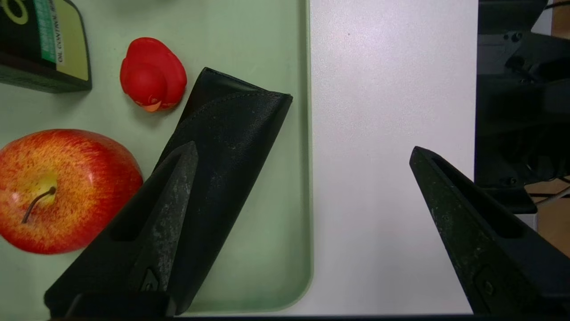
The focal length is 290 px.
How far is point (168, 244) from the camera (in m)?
0.09
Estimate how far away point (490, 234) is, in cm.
7.6
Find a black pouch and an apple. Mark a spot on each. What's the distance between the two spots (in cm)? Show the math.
Black pouch: pixel (231, 147), depth ≈ 19.1 cm
Apple: pixel (62, 190), depth ≈ 16.3 cm
Gap in the image plane ≈ 9.6 cm
Depth gap = 19.1 - 16.3 = 2.8 cm
Straight-line distance = √(gap in the image plane² + depth gap²) = √(9.6² + 2.8²) = 10.0 cm
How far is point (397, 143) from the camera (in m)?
0.23
